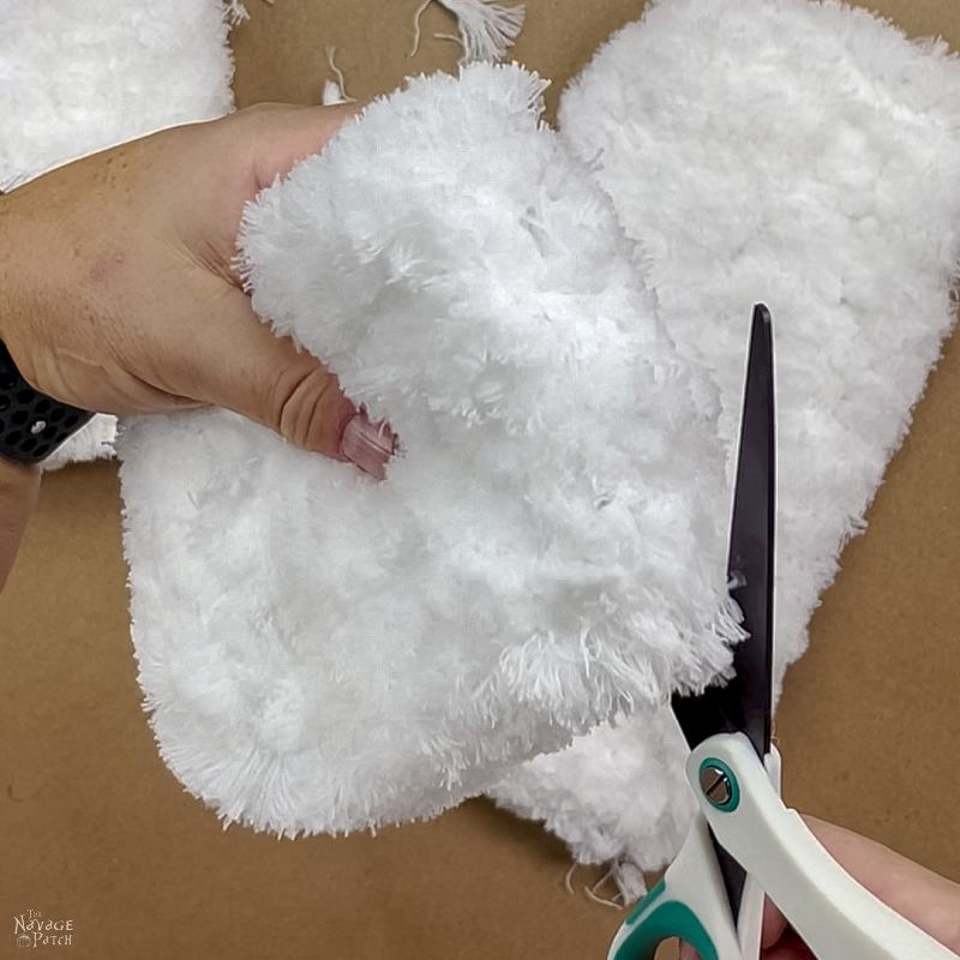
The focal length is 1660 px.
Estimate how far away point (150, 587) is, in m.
0.542
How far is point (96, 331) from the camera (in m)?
0.528
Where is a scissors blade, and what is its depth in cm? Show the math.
Position in the image: (745, 587)
Edges: (736, 918), (765, 309)
Apparent size = sqrt((765 - 736)^2 + (918 - 309)^2) = 610 px
Physical size ≈ 15.5 cm
Distance = focal length * physical size / apparent size = 1660 * 15.5 / 610 = 42.2 cm
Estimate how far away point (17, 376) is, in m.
0.575
